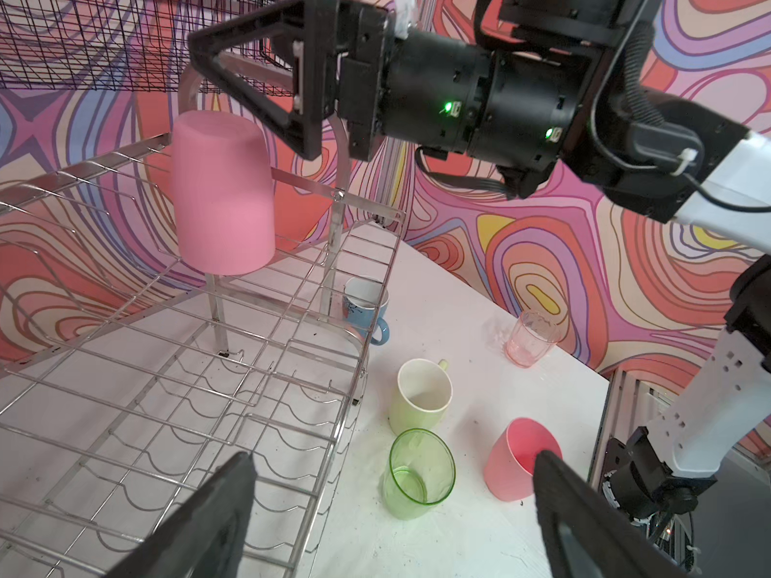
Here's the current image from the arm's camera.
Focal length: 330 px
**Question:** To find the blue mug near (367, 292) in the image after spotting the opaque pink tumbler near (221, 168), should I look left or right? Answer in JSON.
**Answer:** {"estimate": "right"}

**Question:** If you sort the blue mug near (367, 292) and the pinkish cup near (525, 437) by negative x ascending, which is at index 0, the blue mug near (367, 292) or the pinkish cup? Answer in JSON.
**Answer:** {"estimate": "the pinkish cup"}

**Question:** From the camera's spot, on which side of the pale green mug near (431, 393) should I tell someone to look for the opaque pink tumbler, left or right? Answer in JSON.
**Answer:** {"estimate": "left"}

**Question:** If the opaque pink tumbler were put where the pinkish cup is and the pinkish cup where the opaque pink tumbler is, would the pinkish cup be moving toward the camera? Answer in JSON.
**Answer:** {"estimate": "yes"}

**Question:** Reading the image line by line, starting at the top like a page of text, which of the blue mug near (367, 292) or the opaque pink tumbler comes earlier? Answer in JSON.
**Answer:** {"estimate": "the opaque pink tumbler"}

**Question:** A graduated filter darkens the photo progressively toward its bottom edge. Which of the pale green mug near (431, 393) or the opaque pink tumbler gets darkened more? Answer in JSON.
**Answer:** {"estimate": "the pale green mug"}

